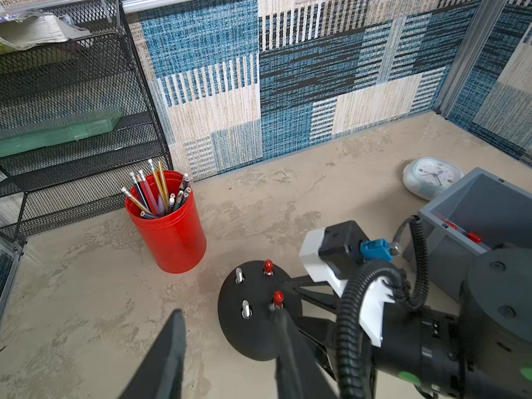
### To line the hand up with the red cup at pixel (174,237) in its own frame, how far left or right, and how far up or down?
4 inches to the left, 7 inches down

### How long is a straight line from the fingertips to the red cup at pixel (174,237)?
approx. 13 inches

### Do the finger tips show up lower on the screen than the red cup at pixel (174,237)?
yes

